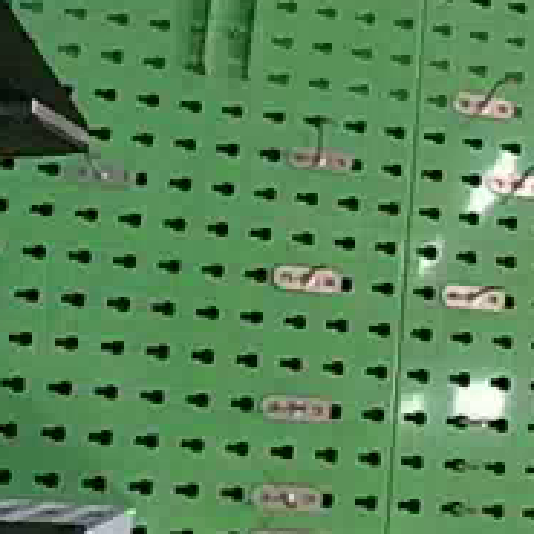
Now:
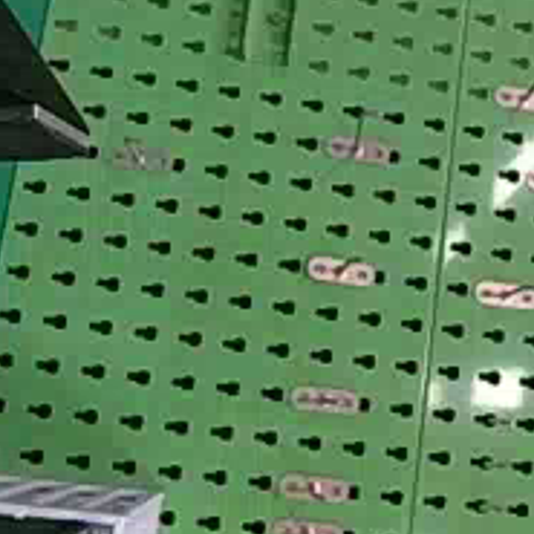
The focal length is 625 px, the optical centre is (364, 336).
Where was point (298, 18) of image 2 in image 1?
[257, 32]
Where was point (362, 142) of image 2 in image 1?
[324, 152]
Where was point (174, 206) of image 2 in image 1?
[138, 220]
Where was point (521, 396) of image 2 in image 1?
[491, 397]
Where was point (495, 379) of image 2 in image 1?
[465, 381]
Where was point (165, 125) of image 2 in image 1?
[128, 140]
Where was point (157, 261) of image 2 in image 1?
[122, 275]
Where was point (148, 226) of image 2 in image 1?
[113, 240]
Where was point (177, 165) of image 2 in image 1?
[140, 180]
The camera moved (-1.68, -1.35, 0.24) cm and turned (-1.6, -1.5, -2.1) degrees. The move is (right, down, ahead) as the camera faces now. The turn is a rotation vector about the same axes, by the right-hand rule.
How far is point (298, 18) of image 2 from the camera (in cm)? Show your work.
Match in image 1: (257, 32)
Lens distortion: small
Without the rotation = (257, 32) rotated by (1.6, 1.5, 2.1) degrees = (284, 8)
Shift in x = 284 - 298 = -14 px
Pixels from centre = 284 - 364 = -80 px
Depth = (focal length * move right - pixels from centre * move ahead) / shift = (625 * (-1.68) - (-80) * 0.24) / (-14) = (-1050 - (-19.2)) / (-14) = -1030.8 / (-14) = 73.6 cm
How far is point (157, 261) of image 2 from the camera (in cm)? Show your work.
Match in image 1: (122, 275)
Lens distortion: small
Without the rotation = (122, 275) rotated by (1.6, 1.5, 2.1) degrees = (143, 250)
Shift in x = 143 - 157 = -14 px
Pixels from centre = 143 - 364 = -221 px
Depth = (focal length * move right - pixels from centre * move ahead) / shift = (625 * (-1.68) - (-221) * 0.24) / (-14) = (-1050 - (-53.04)) / (-14) = -996.96 / (-14) = 71.2 cm
